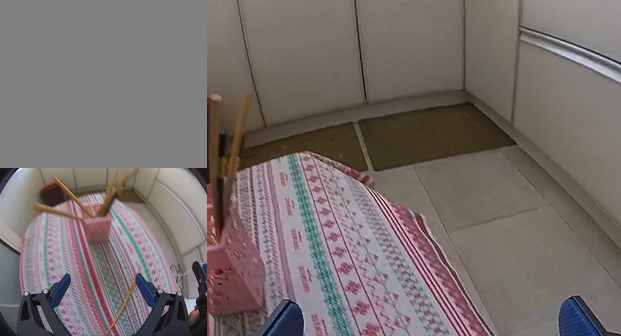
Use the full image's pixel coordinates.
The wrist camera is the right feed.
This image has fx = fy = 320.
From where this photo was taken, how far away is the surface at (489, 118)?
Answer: roughly 123 centimetres
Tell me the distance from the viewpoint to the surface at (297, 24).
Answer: roughly 100 centimetres
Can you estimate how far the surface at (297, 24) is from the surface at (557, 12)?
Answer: roughly 82 centimetres
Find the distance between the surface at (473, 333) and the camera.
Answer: roughly 27 centimetres
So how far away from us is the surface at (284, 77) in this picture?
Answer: roughly 109 centimetres
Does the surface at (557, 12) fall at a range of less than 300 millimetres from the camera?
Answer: no
